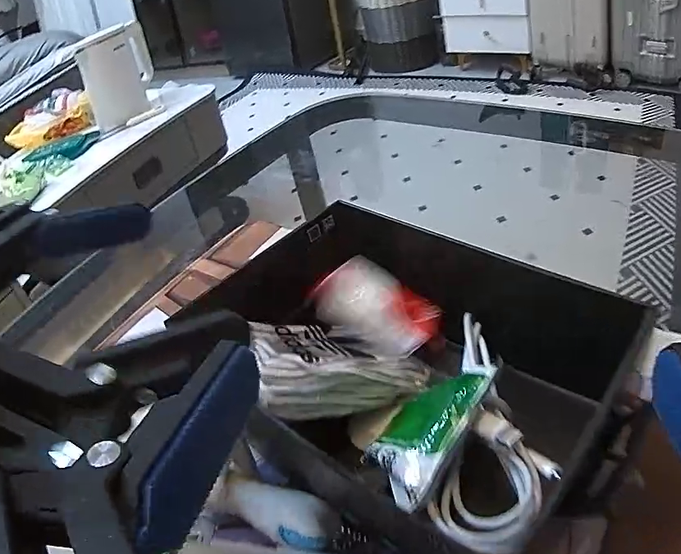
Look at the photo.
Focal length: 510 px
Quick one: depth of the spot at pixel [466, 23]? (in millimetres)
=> It's 1719 mm away.
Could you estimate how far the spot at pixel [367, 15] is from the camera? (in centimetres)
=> It's about 192 cm away.
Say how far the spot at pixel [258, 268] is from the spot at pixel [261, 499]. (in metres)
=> About 0.11 m, straight-line.
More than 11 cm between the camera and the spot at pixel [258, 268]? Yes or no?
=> yes
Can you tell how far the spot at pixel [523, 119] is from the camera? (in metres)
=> 0.49 m or so.
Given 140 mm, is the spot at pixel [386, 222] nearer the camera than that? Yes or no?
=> no
